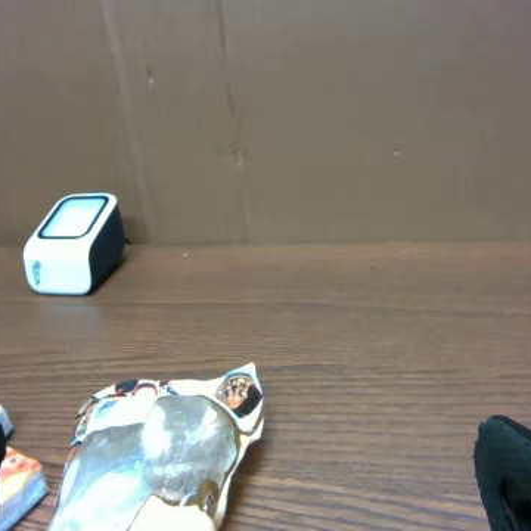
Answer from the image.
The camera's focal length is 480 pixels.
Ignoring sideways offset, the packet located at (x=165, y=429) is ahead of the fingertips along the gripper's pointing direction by 16cm.
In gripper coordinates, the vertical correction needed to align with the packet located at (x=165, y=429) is 15cm down.
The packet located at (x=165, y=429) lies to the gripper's left.
